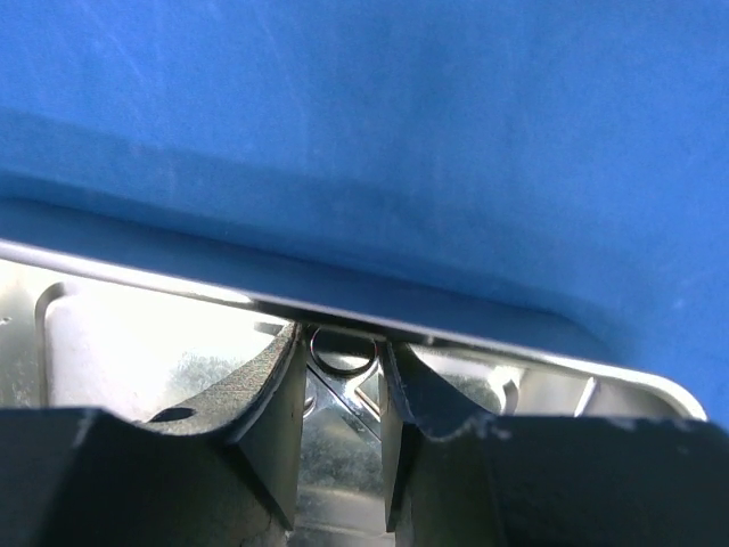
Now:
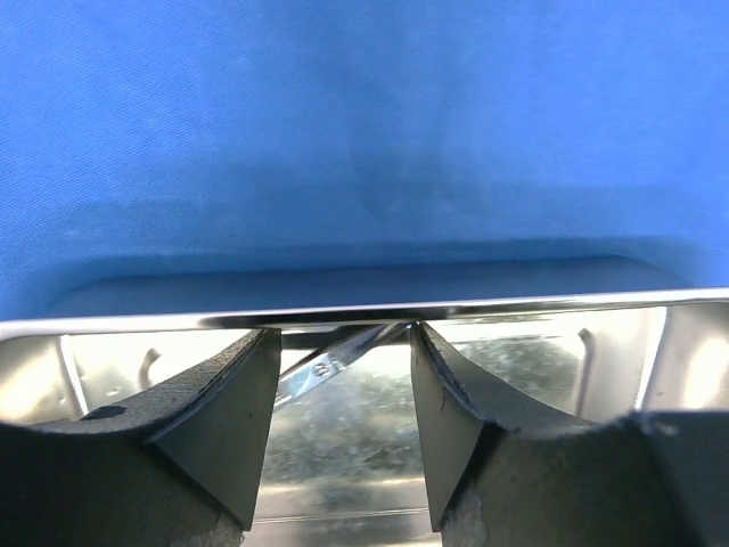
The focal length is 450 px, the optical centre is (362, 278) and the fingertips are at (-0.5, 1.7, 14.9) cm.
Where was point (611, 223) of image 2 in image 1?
[561, 280]
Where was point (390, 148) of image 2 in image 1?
[349, 145]
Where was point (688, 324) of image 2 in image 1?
[613, 402]
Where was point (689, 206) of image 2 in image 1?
[641, 285]
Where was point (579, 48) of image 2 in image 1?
[567, 90]
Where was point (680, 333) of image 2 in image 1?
[602, 409]
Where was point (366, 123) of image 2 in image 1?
[329, 112]
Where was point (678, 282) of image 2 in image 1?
[605, 358]
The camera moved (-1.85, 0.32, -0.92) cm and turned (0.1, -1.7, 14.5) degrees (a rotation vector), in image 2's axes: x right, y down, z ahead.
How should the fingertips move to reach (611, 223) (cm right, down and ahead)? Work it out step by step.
Match in image 1: (561, 280)
Lens distortion: small
Corrected for the turn = (561, 280) rotated by (-0.1, 1.7, -14.5) degrees = (571, 229)
Parallax in x = 571 − 611 = -40 px
Pixels from centre = 571 − 362 = 209 px
Depth = (focal length × move right − pixels from centre × move ahead) / parallax = (450 × (-1.85) − 209 × (-0.92)) / (-40) = (-832.5 − (-192.28)) / (-40) = -640.22 / (-40) = 16.0 cm
Right of the camera ≈ 9.0 cm
Down from the camera ≈ -2.0 cm
Offset = (right, down, depth) − fingertips = (9.0, -2.0, 16.0) − (-0.5, 1.7, 14.9) = (9.5, -3.7, 1.1) cm
Would the fingertips close on that exact spot? no
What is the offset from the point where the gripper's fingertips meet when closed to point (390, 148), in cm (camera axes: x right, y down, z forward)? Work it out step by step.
Match in image 1: (349, 145)
Lens distortion: small
Corrected for the turn = (349, 145) rotated by (-0.1, 1.7, -14.5) degrees = (329, 152)
Parallax in x = 329 − 390 = -61 px
Pixels from centre = 329 − 362 = -33 px
Depth = (focal length × move right − pixels from centre × move ahead) / parallax = (450 × (-1.85) − (-33) × (-0.92)) / (-61) = (-832.5 − 30.36) / (-61) = -862.86 / (-61) = 14.1 cm
Right of the camera = (x − centre x) × depth / focal length = (390 − 362) × 14.1 / 450 = 0.9 cm
Down from the camera = (y − centre y) × depth / focal length = (148 − 278) × 14.1 / 450 = -4.1 cm
Offset = (right, down, depth) − fingertips = (0.9, -4.1, 14.1) − (-0.5, 1.7, 14.9) = (1.4, -5.8, -0.8) cm
Would the fingertips close on that exact spot? no
